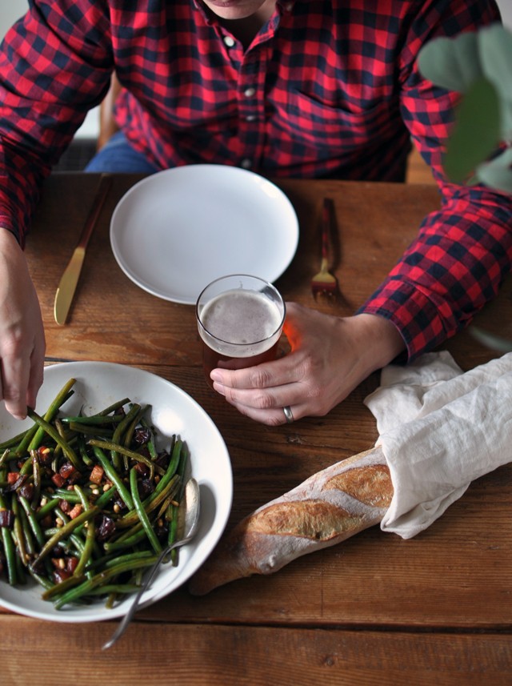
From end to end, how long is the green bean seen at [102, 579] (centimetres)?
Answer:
It's about 11.6cm long.
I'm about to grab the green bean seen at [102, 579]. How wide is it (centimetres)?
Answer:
1.0cm or so.
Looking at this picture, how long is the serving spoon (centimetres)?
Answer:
It's about 20.7cm long.
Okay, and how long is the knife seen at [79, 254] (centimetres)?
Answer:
21.1cm end to end.
